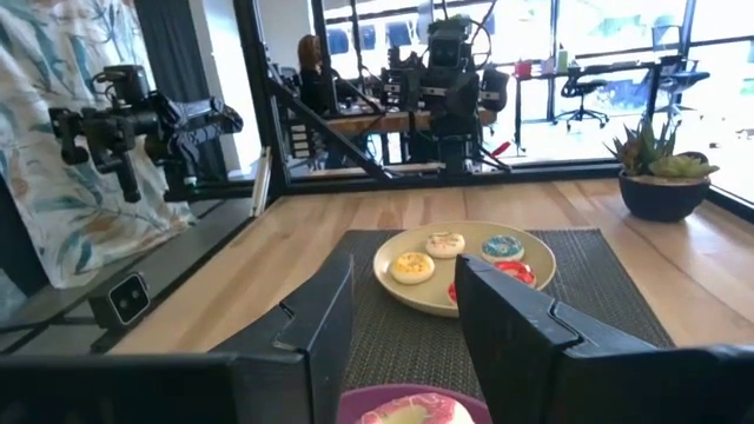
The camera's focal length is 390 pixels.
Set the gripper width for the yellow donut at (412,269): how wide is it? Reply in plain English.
It measures about 5.0 cm.

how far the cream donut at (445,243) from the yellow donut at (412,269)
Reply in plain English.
Approximately 6.9 cm.

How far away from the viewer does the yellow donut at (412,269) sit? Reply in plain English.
43.6 cm from the camera.

